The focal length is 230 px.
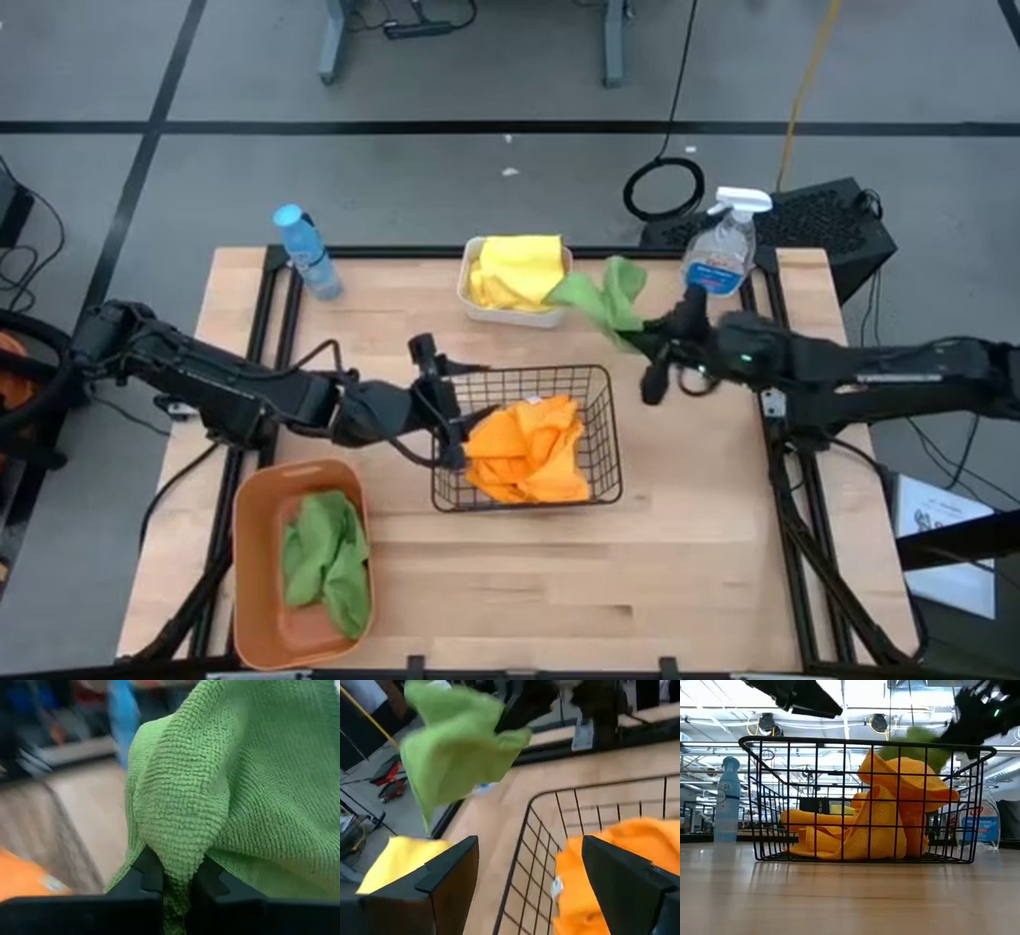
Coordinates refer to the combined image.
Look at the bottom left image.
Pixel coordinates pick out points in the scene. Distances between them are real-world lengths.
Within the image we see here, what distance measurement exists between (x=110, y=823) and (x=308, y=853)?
14.64 inches

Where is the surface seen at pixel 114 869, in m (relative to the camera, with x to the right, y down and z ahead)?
(-0.088, 0.097, 0.354)

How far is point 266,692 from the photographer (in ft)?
0.380

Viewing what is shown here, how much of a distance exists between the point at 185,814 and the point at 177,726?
0.034m

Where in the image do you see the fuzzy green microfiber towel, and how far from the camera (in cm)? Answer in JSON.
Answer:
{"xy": [257, 786], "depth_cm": 11.8}

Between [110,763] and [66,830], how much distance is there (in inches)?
10.95

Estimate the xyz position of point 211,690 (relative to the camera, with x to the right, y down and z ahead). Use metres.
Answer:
(0.016, -0.046, 0.092)

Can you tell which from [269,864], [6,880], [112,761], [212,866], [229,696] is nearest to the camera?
[212,866]

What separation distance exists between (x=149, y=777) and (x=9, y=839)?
0.420 meters

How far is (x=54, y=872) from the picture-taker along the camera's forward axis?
34.2 cm

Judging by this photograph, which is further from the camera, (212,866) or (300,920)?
(212,866)

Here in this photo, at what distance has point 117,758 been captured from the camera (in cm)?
64.9

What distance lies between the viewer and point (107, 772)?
60.1 cm

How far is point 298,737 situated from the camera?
4.97 inches

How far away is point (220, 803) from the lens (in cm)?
8.7

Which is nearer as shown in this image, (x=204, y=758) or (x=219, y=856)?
(x=204, y=758)

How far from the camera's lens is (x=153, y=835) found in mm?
85

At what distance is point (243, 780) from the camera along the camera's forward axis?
117 mm
